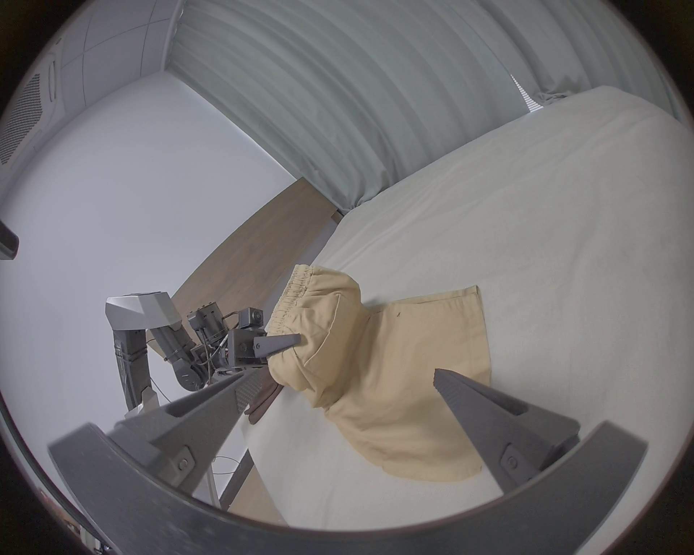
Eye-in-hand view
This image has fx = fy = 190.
(1) If I'm looking through this camera, how far away is pixel (322, 154)? In m, please.
Solution: 1.189 meters.
(2) If I'm looking through this camera, how far away is pixel (437, 228)? In m, please.
Solution: 0.451 meters.
(3) If I'm looking through this camera, how far away is pixel (321, 128)? In m, please.
Solution: 1.017 meters.
(4) If I'm looking through this camera, how far away is pixel (202, 173)? In m, please.
Solution: 0.953 meters.
(5) If I'm looking through this camera, how far away is pixel (251, 293)? In m, please.
Solution: 0.968 meters.
(6) If I'm looking through this camera, how far away is pixel (508, 186)? In m, please.
Solution: 0.335 meters.
(7) Depth of pixel (265, 411) from the viewer? In m, please.
Solution: 0.433 meters.
